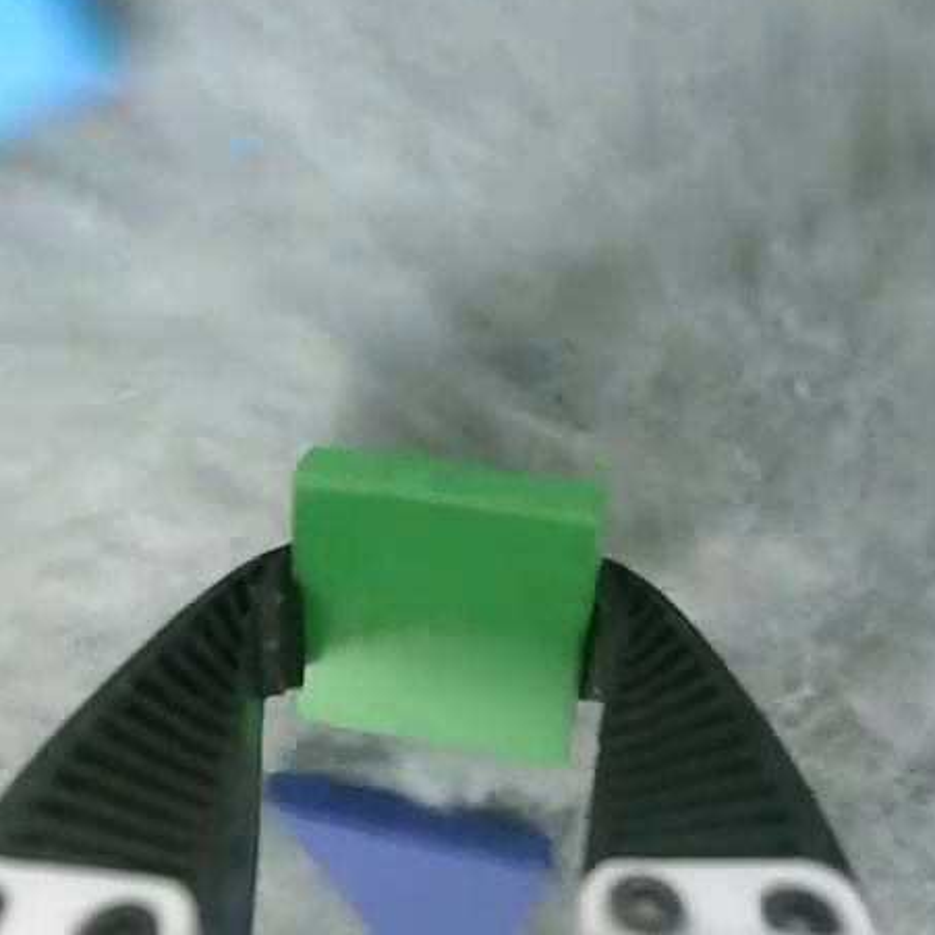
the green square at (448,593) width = 3.6 centimeters
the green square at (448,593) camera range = 11.3 centimeters
